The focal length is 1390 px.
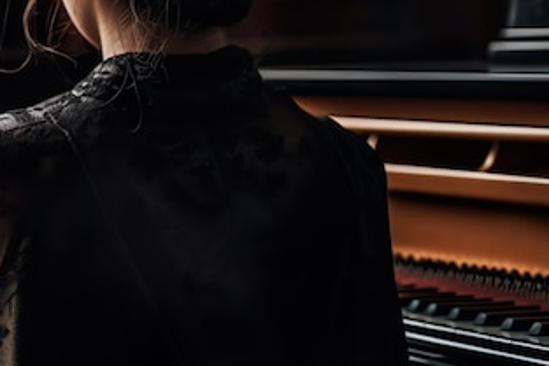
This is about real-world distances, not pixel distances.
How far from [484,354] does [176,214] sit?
50 cm

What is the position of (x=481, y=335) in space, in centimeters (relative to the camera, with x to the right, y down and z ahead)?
(24, 18, 167)

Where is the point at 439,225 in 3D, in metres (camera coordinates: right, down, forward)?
(0.23, 0.06, 1.98)

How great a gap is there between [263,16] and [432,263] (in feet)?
3.50

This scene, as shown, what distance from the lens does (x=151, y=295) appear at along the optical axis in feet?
4.30

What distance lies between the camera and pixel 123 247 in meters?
1.30

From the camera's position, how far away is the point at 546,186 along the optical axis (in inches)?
69.3

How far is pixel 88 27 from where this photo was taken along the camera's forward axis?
1394mm

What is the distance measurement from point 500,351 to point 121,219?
0.54 metres

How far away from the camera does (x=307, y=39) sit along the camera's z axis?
115 inches

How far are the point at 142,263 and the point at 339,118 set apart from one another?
0.79 meters

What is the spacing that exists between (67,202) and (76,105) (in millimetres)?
100

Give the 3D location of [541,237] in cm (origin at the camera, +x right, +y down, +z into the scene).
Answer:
(34, 7, 184)

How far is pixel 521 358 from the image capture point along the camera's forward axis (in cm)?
160

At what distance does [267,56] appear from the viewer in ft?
9.49

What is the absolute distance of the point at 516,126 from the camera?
180 cm

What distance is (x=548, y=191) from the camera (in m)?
1.76

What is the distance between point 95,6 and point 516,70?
0.73 meters
